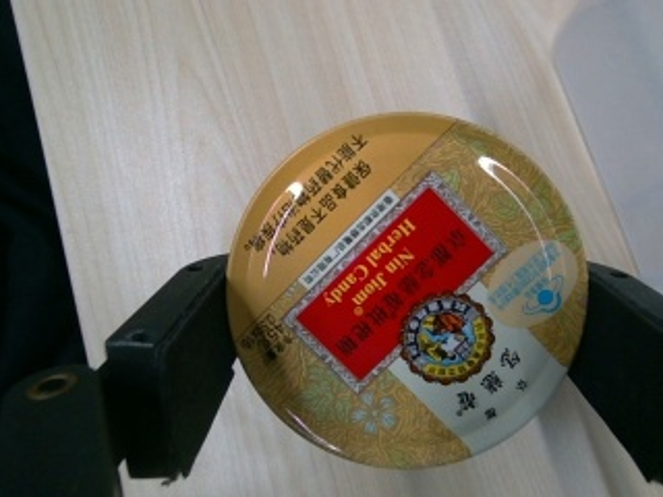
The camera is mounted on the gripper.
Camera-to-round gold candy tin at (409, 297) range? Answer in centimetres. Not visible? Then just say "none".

8.2

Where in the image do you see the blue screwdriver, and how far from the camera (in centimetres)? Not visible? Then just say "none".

none

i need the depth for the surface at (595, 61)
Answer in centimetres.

19.9

